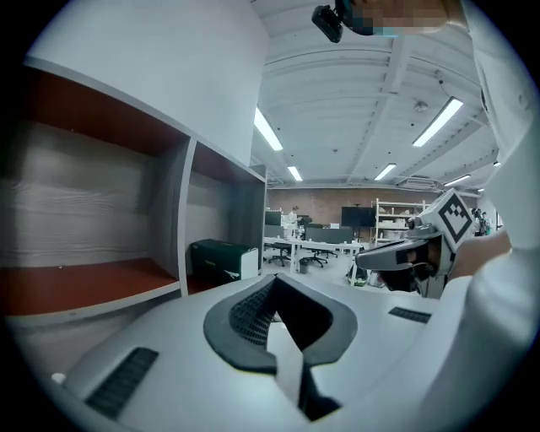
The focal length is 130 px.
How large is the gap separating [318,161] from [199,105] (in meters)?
3.716

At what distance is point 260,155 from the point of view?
129.88 inches

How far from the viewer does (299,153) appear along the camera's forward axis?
122.67 inches

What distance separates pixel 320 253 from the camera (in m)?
3.862

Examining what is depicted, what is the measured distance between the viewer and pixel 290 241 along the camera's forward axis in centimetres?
224.1

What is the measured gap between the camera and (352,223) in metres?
4.211

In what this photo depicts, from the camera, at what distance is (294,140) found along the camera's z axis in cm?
255.7

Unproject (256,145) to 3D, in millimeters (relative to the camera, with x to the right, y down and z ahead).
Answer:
(-357, -1621, 2796)

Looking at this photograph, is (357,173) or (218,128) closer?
(218,128)

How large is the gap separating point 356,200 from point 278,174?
3.105 meters

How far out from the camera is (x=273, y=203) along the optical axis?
5177mm

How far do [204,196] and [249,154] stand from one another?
0.310m

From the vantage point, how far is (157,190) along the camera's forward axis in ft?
0.595

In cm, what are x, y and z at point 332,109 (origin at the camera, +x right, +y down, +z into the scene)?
(95.4, -164.5, 155.3)

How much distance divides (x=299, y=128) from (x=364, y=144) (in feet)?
4.749

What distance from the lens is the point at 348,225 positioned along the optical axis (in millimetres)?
4256

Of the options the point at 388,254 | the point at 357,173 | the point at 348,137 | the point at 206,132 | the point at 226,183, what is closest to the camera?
the point at 388,254

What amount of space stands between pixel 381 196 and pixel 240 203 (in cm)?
557.6

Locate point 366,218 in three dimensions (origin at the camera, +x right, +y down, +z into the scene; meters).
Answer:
(3.457, 0.188, 4.039)

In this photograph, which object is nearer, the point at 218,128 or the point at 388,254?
the point at 388,254

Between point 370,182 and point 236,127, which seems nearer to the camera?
point 236,127

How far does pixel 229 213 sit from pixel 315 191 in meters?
4.712

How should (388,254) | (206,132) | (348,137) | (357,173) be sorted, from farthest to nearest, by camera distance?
(357,173), (348,137), (206,132), (388,254)
